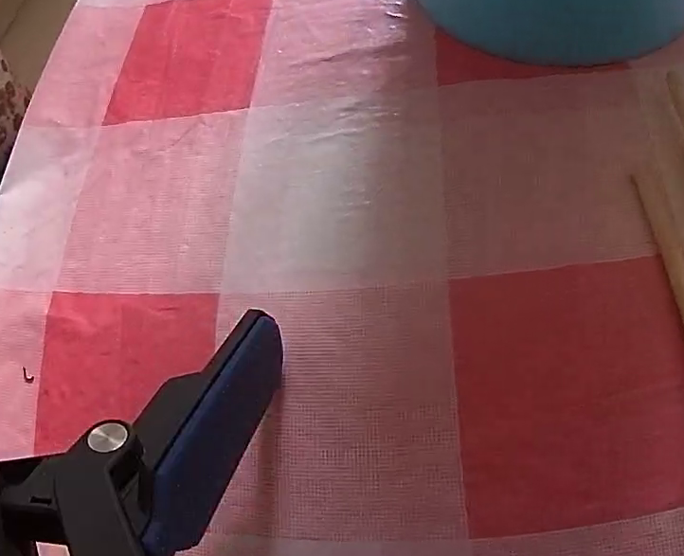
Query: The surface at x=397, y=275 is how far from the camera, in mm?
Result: About 132 millimeters.
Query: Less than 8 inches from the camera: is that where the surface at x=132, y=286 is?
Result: Yes
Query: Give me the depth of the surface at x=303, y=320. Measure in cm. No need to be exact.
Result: Around 13 centimeters.
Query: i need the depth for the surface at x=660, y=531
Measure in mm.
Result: 94 millimeters.
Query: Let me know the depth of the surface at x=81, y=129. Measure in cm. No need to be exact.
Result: Estimated at 18 centimeters.
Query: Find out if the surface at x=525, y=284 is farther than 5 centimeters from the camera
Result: Yes
